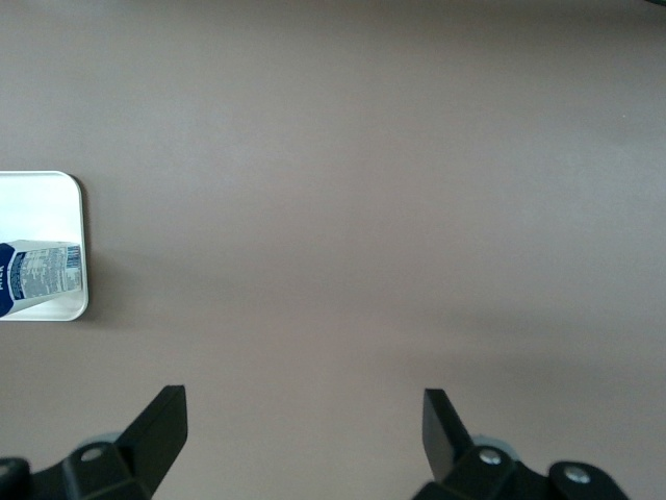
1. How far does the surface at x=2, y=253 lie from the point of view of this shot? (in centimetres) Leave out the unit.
47.3
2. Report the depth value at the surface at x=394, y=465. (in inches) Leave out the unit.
23.8
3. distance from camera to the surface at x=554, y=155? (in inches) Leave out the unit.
21.6
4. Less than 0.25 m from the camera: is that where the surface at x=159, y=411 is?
Yes.
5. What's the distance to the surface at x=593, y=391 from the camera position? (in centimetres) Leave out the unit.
57.8
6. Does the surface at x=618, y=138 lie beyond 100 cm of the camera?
No.
